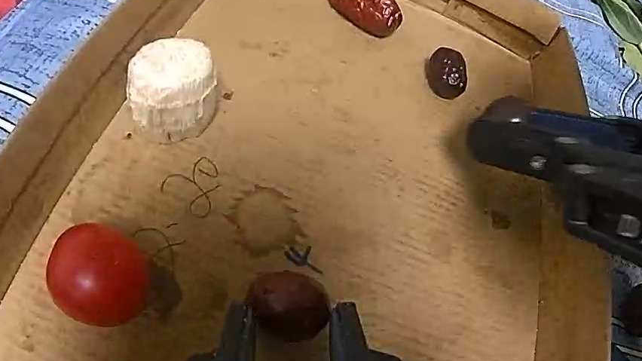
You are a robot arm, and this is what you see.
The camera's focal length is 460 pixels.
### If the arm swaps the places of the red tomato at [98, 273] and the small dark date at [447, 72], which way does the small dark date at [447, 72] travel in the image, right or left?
left

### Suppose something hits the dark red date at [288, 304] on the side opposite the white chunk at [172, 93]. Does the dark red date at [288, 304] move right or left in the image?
left

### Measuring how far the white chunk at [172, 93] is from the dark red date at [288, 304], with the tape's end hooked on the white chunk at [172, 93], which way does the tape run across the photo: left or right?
right

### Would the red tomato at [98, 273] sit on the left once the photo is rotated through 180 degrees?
no

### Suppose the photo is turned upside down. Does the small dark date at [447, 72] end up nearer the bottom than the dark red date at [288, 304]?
yes

